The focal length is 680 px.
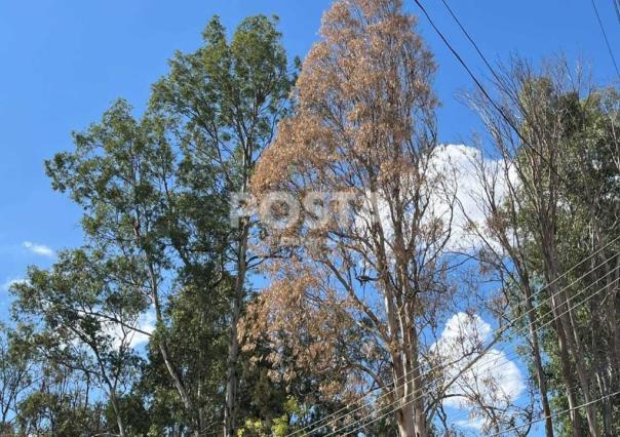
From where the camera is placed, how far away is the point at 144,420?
18312mm

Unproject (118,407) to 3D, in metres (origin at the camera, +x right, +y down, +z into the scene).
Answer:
(-5.18, 5.12, 18.44)

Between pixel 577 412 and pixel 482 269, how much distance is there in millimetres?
3326

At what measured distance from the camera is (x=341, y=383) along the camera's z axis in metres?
11.8

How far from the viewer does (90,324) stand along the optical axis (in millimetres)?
18453

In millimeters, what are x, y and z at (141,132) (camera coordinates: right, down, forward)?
(-4735, -2404, 19125)

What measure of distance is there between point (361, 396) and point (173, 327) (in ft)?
25.8

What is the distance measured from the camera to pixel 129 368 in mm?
18984

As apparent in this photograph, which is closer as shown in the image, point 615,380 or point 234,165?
point 615,380

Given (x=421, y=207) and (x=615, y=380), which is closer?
(x=421, y=207)

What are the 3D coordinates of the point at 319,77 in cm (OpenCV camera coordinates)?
(18, -267, 1291)

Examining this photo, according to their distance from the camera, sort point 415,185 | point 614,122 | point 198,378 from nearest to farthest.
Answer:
point 415,185, point 614,122, point 198,378

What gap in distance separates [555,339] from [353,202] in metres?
8.18

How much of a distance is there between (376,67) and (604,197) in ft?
23.1

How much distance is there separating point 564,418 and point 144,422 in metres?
11.1

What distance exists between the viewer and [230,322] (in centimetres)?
1845

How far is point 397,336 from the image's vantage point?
1170cm

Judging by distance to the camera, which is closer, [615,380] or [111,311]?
[615,380]

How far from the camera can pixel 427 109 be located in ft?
41.7

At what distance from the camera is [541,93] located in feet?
42.7

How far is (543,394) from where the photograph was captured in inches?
535

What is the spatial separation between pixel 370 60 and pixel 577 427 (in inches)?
301

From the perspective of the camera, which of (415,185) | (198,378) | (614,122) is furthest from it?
(198,378)
